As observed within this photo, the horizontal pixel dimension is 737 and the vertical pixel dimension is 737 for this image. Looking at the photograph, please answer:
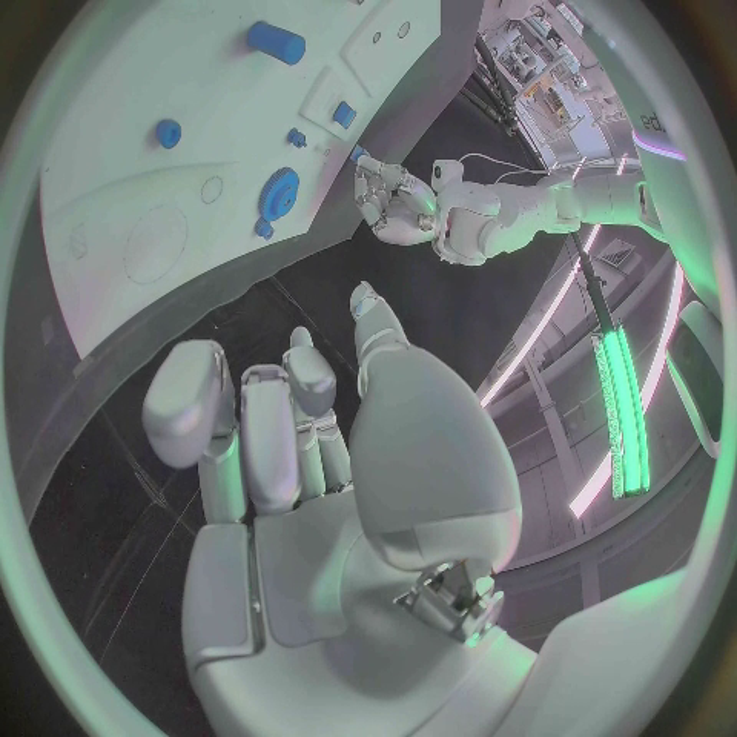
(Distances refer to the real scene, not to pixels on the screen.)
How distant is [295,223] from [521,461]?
3.046 metres

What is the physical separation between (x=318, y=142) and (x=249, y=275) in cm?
20.9

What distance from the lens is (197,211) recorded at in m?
0.133

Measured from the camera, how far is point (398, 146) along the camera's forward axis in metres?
0.423

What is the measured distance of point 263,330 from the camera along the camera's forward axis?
77.1 centimetres

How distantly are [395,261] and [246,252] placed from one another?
0.816 meters

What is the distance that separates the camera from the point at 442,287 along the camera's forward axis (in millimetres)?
1018

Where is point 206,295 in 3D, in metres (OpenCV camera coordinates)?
(-0.218, -0.083, 0.237)

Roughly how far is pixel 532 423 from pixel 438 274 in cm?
231.3

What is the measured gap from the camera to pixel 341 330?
1.008m

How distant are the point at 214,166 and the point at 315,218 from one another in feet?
0.987

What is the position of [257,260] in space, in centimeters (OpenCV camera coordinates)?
(-17.7, -14.8, 30.8)

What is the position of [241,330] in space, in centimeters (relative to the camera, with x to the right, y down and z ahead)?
(-44.9, -11.4, 69.8)

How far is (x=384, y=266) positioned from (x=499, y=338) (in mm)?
839

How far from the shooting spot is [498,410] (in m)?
2.647

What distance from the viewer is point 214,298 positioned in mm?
260

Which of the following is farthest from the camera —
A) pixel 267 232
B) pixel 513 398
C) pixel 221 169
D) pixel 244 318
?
pixel 513 398

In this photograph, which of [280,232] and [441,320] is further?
[441,320]

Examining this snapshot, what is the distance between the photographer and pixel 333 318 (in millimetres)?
985

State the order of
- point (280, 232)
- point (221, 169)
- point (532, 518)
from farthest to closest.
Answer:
1. point (532, 518)
2. point (280, 232)
3. point (221, 169)

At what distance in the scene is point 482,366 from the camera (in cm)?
120.0

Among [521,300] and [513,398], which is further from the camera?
[513,398]

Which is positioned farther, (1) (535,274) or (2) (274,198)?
(1) (535,274)
